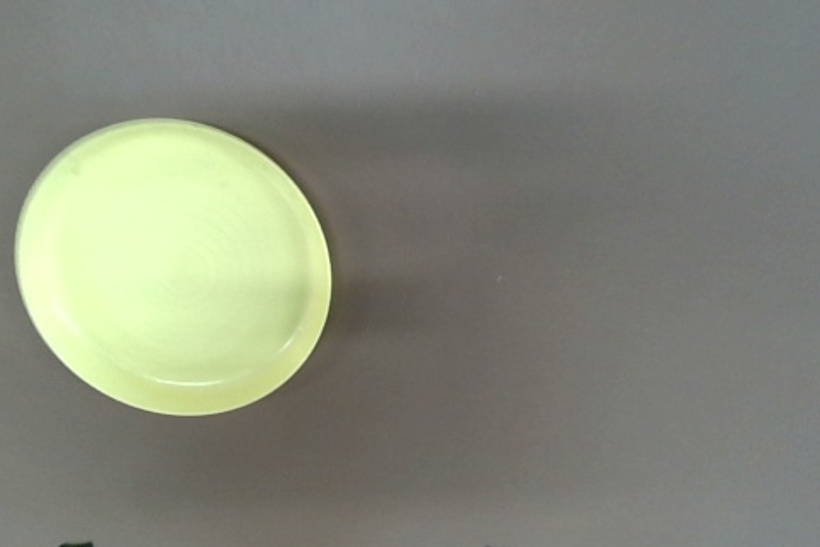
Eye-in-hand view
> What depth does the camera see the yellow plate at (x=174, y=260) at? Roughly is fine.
40 cm
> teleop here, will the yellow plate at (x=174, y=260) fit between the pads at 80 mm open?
No
